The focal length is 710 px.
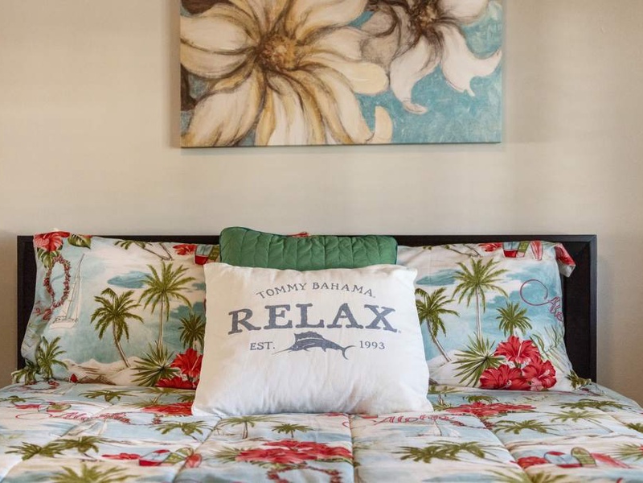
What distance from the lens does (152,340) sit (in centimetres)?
177

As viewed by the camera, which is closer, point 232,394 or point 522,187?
point 232,394

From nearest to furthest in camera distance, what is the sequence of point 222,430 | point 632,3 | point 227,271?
point 222,430 < point 227,271 < point 632,3

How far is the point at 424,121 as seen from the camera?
6.83ft

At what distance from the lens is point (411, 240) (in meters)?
2.05

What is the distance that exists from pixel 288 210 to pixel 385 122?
0.39 m

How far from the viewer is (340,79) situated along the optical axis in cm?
209

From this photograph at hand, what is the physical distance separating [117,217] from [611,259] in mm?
1494

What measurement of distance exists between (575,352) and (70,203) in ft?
5.13

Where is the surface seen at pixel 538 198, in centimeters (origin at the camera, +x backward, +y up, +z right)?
(-211, 13, 64)

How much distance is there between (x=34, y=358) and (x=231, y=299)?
0.61 metres

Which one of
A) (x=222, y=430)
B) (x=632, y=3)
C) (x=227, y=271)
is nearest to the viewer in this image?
(x=222, y=430)

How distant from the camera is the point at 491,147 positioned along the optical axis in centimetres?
211

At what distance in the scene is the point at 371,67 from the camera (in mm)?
2082

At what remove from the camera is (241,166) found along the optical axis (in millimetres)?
2160

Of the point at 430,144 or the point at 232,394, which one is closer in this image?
the point at 232,394

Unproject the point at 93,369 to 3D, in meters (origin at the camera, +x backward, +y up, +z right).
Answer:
(-1.76, -0.32, -0.57)

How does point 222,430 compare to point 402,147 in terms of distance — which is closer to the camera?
point 222,430

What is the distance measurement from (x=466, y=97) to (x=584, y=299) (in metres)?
0.67

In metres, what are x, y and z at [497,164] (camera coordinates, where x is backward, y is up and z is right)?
(-2.11, 0.23, 0.53)

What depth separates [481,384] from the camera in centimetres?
172

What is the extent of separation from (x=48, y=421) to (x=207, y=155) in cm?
102

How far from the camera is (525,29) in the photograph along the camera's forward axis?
82.5 inches
